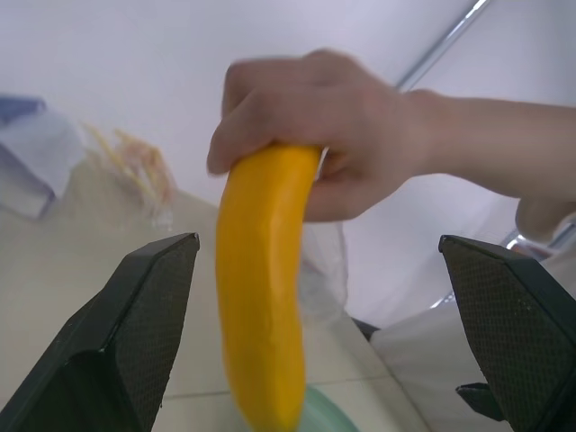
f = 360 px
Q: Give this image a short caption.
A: Hand holding a yellow banana
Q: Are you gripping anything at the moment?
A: No, your gripper fingers are open and don't appear to be holding anything.
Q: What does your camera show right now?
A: A person's hand holds a yellow banana-shaped object upright between two dark gripper fingers, above a pale surface with part of a green item below and some bags in the background.
Q: What's the camera depth reading for the banana at (260, 315) (inches)? Tell me briefly.
A: Somewhere near 4.5 inches.
Q: Distance from the banana at (260, 315) to pixel (347, 76) (inches)? Tell me briefly.
A: I'd say 4.0 inches.
